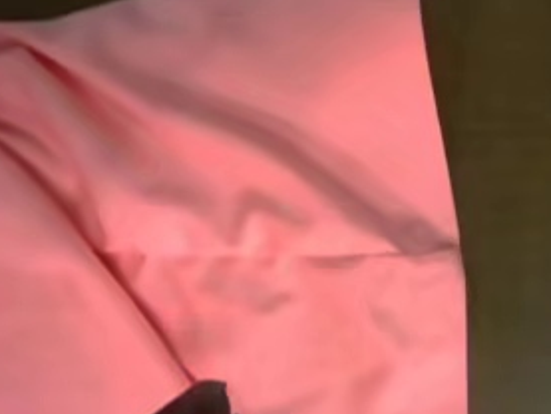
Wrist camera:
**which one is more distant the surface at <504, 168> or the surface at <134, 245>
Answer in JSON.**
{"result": "surface at <134, 245>"}

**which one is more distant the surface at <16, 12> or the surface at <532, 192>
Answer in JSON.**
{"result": "surface at <16, 12>"}

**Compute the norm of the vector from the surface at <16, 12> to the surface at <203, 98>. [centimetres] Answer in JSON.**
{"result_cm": 8.8}

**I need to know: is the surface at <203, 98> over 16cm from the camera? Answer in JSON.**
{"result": true}

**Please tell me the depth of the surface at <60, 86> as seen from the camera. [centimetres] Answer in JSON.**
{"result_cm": 26.7}

